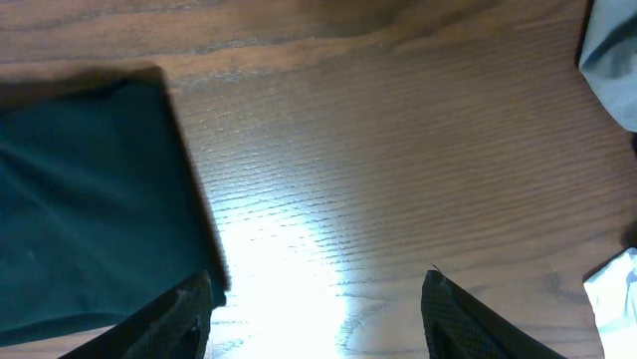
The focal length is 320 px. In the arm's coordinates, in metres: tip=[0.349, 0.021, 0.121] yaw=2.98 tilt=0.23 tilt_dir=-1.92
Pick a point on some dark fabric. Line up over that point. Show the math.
Dark fabric: at (105, 234)
Spot straight below the gripper: (307, 189)
Offset right in the image ≈ -0.143 m
Offset up in the image ≈ -0.034 m
Image right, in the arm's axes = (cos(yaw), sin(yaw)) = (cos(2.98), sin(2.98)) = (-0.987, 0.161)
Image up, in the arm's axes = (-sin(yaw), cos(yaw)) = (-0.161, -0.987)
Move = offset right × image right + offset up × image up = -0.143 × (-0.987, 0.161) + (-0.034) × (-0.161, -0.987) = (0.147, 0.011) m
New position = tip + move = (0.349, 0.021) + (0.147, 0.011) = (0.496, 0.032) m
Distance to move = √(0.147² + 0.011²) = 0.147 m
Lined up already (within 0.02 m)? 0.147 ≥ 0.02, so no
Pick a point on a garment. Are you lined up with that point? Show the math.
Garment: at (609, 49)
Spot straight below the gripper: (307, 189)
Offset right in the image ≈ 0.184 m
Offset up in the image ≈ 0.093 m
Image right, in the arm's axes = (cos(yaw), sin(yaw)) = (cos(2.98), sin(2.98)) = (-0.987, 0.161)
Image up, in the arm's axes = (-sin(yaw), cos(yaw)) = (-0.161, -0.987)
Move = offset right × image right + offset up × image up = 0.184 × (-0.987, 0.161) + 0.093 × (-0.161, -0.987) = (-0.197, -0.062) m
New position = tip + move = (0.349, 0.021) + (-0.197, -0.062) = (0.152, -0.041) m
Distance to move = √((-0.197)² + (-0.062)²) = 0.207 m
Lined up (within 0.02 m)? 0.207 ≥ 0.02, so no
